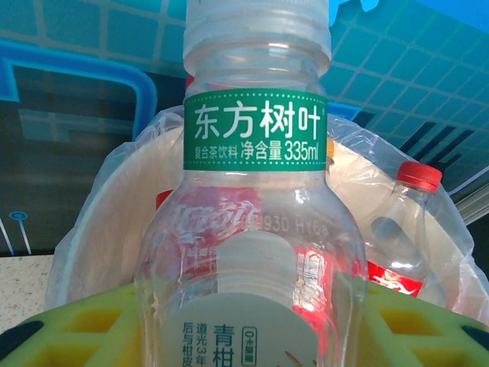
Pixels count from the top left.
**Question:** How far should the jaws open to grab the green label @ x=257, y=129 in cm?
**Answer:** 2.0

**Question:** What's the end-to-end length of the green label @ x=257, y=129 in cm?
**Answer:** 3.9

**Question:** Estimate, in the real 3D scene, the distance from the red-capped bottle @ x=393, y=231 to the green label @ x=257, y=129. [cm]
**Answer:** 23.2

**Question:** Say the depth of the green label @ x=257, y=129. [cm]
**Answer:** 7.1

